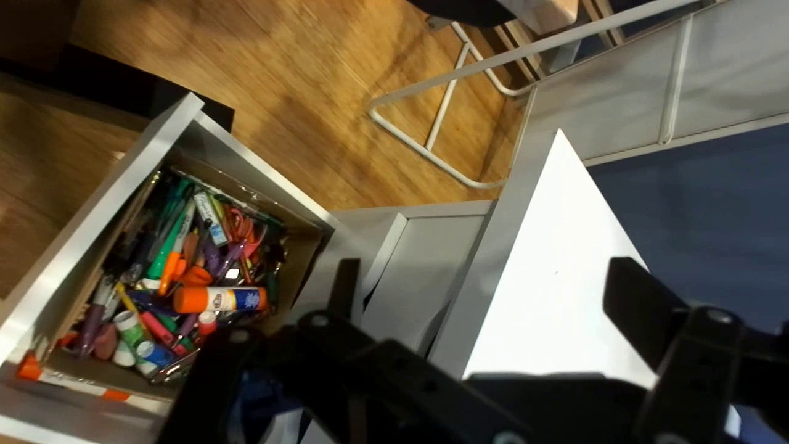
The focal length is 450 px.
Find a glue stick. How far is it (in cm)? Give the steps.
Location: (195, 300)
Edges: (173, 300), (265, 298)
Apparent size = sqrt((265 - 173)^2 + (300 - 298)^2) = 92 px
Real size: about 9.7 cm
Depth = focal length * real size / apparent size = 450 * 9.7 / 92 = 47.4 cm
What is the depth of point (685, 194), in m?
1.044
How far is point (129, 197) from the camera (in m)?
0.436
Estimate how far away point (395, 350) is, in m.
0.096
